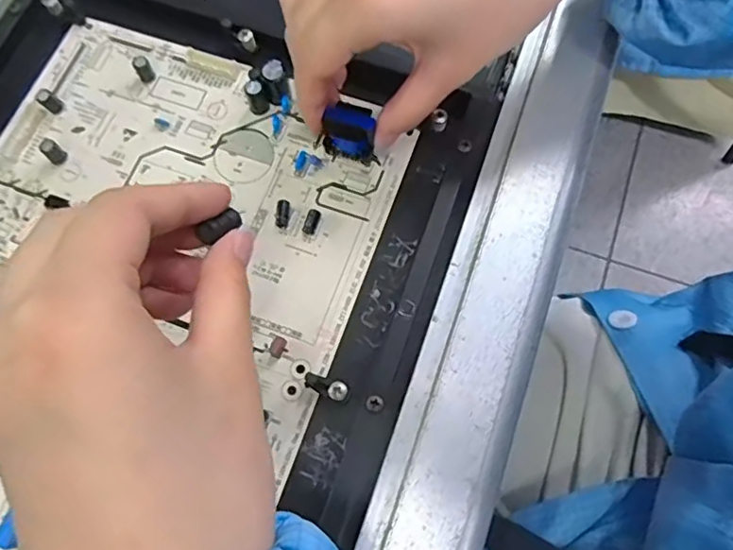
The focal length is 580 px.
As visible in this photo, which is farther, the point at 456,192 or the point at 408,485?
the point at 456,192

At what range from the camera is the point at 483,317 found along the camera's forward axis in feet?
0.826

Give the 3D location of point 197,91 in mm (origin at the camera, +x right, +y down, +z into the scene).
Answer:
(-87, -95, 301)

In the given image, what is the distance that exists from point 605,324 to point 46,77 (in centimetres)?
39.9

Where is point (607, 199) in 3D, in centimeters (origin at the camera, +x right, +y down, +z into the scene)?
(43.8, -13.6, 105.3)

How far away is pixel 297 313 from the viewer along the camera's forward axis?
264 millimetres

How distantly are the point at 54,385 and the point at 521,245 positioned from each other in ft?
0.660

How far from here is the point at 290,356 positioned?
0.257 m

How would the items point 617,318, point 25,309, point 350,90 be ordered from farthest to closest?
point 617,318 → point 350,90 → point 25,309

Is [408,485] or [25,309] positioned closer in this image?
[25,309]

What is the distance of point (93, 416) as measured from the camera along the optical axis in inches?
4.51

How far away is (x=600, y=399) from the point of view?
0.407m

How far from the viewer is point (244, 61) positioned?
0.308 meters

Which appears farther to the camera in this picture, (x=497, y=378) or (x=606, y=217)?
(x=606, y=217)

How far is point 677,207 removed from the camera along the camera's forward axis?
1.064 m

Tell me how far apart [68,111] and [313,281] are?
0.156 meters

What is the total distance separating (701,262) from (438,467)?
3.211ft

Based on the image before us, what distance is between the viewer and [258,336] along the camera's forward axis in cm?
26.0

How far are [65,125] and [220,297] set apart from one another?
189 mm

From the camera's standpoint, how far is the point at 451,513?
22.7cm

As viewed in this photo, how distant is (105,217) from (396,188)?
0.545ft

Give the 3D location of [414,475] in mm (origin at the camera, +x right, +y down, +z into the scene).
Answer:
(19, 80, 232)

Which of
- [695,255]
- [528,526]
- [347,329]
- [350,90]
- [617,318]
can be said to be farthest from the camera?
[695,255]
